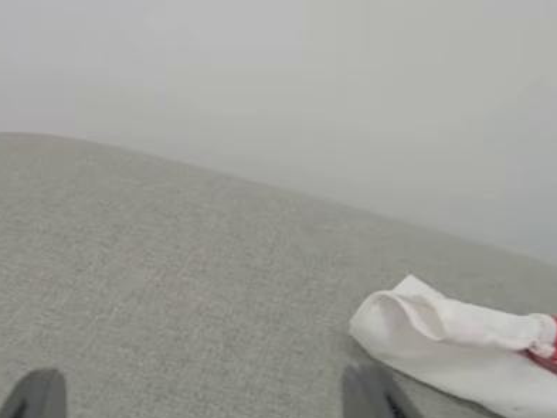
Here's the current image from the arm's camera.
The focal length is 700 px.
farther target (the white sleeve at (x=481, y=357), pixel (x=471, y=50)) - Pixel (x=471, y=50).
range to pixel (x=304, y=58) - 58.3 cm.
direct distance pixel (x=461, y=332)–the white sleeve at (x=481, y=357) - 1.9 cm.
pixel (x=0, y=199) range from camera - 38.4 cm.
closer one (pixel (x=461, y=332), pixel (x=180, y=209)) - Pixel (x=461, y=332).
